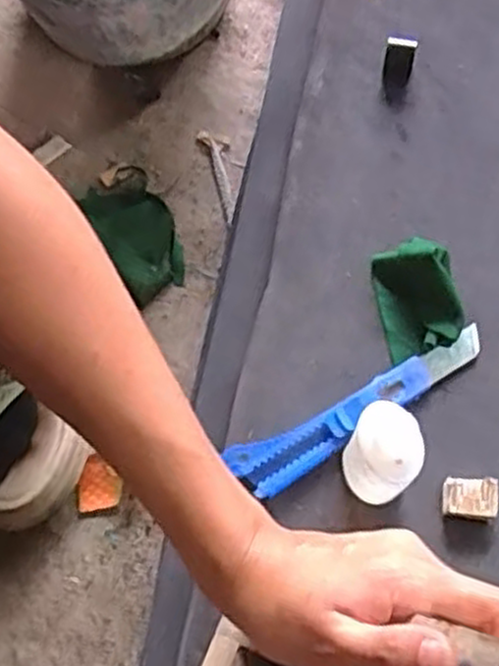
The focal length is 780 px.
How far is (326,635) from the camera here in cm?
29.7

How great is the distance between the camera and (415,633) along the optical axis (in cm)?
27.4

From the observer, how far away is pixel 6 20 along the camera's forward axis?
0.637m

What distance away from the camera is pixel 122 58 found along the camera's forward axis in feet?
1.912

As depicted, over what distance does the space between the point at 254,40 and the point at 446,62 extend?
16.4 cm

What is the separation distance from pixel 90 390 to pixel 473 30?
40.9cm

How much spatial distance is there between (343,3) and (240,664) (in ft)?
1.448

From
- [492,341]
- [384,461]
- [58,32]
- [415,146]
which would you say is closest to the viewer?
[384,461]

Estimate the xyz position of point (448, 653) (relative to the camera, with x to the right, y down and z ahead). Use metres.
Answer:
(0.066, 0.105, 0.266)

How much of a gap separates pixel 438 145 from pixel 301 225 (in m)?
0.116

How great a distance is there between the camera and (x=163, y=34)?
56.4 centimetres

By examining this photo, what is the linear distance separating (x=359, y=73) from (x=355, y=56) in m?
0.014

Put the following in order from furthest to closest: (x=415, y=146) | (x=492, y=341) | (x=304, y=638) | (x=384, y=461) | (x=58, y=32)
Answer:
1. (x=58, y=32)
2. (x=415, y=146)
3. (x=492, y=341)
4. (x=384, y=461)
5. (x=304, y=638)

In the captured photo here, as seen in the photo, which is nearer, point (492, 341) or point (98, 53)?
point (492, 341)

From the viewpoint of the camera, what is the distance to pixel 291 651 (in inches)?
12.42

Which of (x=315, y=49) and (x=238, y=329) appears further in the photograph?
(x=315, y=49)

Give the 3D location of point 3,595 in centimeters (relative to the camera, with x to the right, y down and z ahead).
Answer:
(-14.5, 15.4, 49.2)

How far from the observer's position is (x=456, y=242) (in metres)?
0.498

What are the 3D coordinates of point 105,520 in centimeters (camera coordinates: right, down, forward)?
(-8.8, 11.4, 50.3)

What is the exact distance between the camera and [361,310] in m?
0.483

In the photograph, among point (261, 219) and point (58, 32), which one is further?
point (58, 32)

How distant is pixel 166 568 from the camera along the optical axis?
0.449 metres

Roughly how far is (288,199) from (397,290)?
0.309 ft
